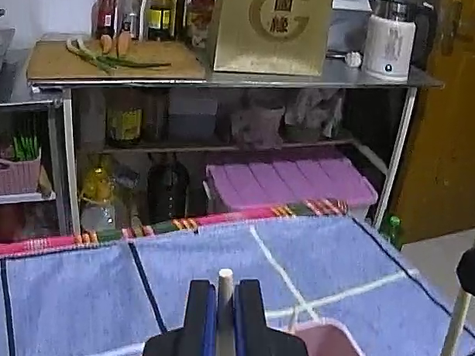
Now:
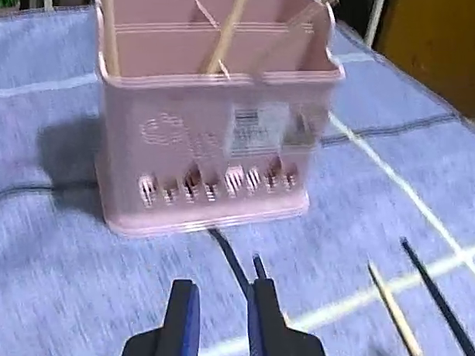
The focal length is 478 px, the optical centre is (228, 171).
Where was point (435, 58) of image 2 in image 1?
[458, 172]
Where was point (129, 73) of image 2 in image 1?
out of view
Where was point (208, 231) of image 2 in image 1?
out of view
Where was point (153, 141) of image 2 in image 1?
out of view
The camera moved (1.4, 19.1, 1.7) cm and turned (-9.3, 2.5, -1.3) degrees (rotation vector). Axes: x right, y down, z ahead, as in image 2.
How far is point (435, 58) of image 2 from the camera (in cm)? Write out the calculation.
In image 1: (458, 172)
Lens distortion: too large to triangulate
Depth by eye: about 172.7 cm
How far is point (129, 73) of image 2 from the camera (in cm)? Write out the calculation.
In image 1: out of view, so can't triangulate
Depth by eye: about 28.1 cm
